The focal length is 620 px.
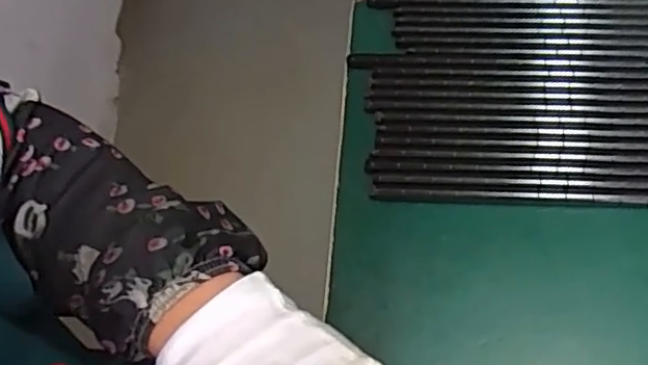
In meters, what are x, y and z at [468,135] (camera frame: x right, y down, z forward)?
(0.080, -0.026, 0.334)

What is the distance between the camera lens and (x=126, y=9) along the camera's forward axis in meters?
1.714

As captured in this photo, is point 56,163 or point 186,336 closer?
point 186,336

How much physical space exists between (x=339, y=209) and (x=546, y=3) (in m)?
0.181

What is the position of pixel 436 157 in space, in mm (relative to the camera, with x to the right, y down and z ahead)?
(62, -14, 333)

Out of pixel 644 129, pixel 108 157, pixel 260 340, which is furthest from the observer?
pixel 108 157

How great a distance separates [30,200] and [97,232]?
3.6 cm

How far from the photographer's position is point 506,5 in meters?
0.375

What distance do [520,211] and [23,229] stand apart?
237mm

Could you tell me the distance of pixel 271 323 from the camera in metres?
0.285

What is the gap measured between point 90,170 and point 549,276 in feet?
0.766

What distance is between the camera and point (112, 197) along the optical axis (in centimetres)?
32.7

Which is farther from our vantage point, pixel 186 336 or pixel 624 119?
pixel 624 119

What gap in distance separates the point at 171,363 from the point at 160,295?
3.0 cm

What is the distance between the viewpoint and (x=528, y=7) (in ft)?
1.214

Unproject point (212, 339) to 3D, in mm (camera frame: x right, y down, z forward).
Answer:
(-45, 67, 280)

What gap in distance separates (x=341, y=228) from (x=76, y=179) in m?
0.129

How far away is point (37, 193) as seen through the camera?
329 mm

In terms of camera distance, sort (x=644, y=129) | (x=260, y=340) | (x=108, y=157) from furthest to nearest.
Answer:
(x=108, y=157) > (x=644, y=129) > (x=260, y=340)

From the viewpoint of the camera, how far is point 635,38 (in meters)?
0.342

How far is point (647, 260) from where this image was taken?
0.281 metres

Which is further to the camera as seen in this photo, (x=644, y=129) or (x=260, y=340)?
(x=644, y=129)

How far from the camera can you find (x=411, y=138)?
1.121 feet
